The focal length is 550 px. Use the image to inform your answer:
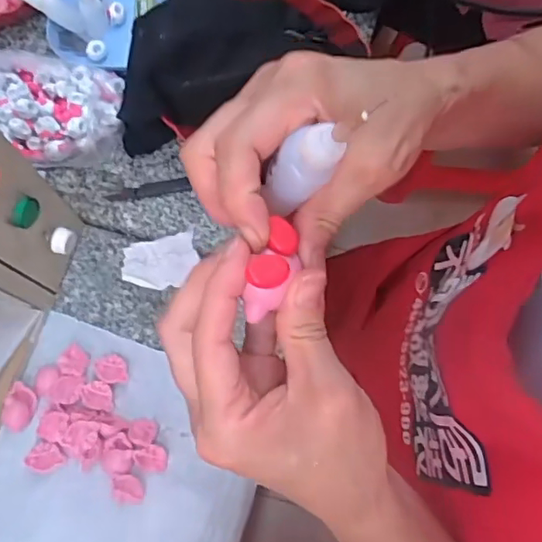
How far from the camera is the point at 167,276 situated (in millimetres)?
612

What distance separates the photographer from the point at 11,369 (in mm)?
573

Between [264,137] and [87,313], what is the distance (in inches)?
17.71

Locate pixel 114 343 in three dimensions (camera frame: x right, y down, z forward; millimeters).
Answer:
(-166, 77, 590)

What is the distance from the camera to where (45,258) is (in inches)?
21.67

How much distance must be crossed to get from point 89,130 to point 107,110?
0.043m

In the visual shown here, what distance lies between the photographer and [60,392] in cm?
56.1

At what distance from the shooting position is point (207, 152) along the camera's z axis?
8.83 inches

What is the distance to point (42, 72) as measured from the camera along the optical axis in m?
0.641

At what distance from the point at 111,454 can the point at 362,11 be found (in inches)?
23.12

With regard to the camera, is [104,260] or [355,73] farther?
[104,260]

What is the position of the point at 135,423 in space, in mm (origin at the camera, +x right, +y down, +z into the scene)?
(-139, 157, 568)

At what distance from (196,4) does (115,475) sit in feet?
1.610

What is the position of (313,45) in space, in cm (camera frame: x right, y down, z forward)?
(4.6, -24.2, 59.4)

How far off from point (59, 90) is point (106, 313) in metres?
0.265

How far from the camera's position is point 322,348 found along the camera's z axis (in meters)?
0.218

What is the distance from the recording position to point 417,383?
1.092ft

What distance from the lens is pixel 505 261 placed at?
0.264 metres

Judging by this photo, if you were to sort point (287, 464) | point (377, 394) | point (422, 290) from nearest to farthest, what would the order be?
point (287, 464)
point (422, 290)
point (377, 394)

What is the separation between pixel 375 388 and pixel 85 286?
33.7 cm

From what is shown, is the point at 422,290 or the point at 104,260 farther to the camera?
the point at 104,260

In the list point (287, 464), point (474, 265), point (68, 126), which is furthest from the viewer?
point (68, 126)

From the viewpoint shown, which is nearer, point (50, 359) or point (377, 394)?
point (377, 394)
